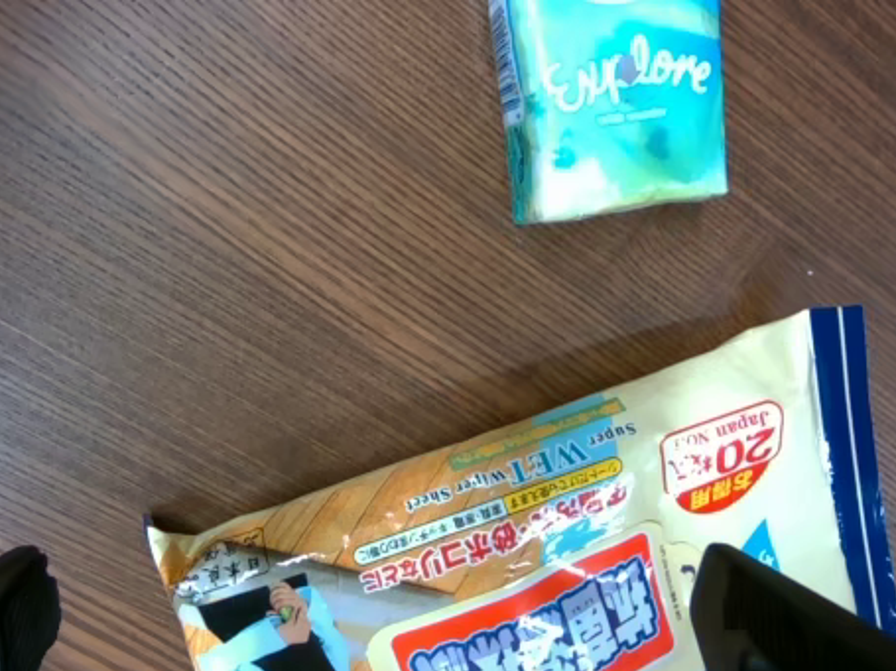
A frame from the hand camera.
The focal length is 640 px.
Whether the packet at (x=607, y=65) is to the gripper's right. Yes or no? -> Yes.
From the fingertips, how far forward (along the gripper axis) is the packet at (x=607, y=65)? -> Approx. 0.101 m.
wrist view, how much up or down to line the jaws with the packet at (x=607, y=65)? -> Up by 0.067 m.
